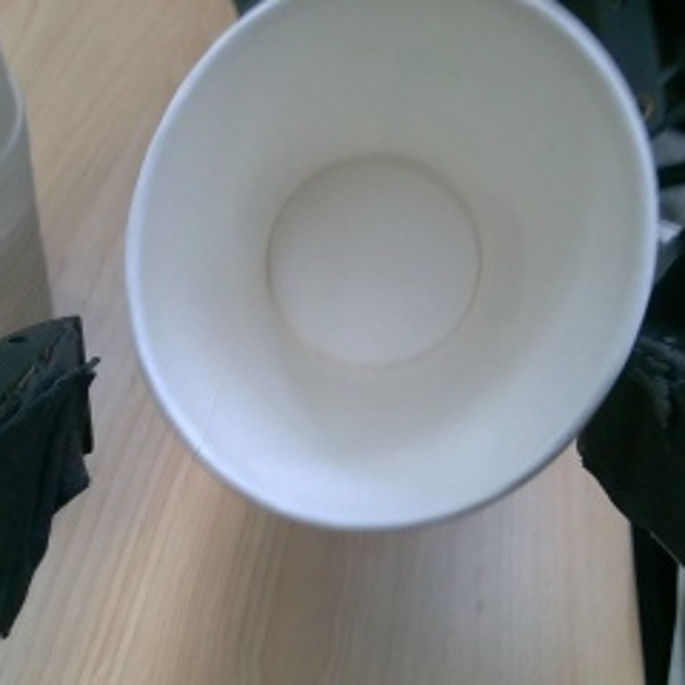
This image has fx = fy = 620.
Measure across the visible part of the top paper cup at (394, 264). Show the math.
Real span ≈ 7.1 cm
Edges: (127, 264), (652, 264)
Apparent span = 652 - 127 = 525 px
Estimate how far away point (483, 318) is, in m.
0.111
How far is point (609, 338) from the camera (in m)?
0.084
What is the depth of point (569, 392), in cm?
8.6
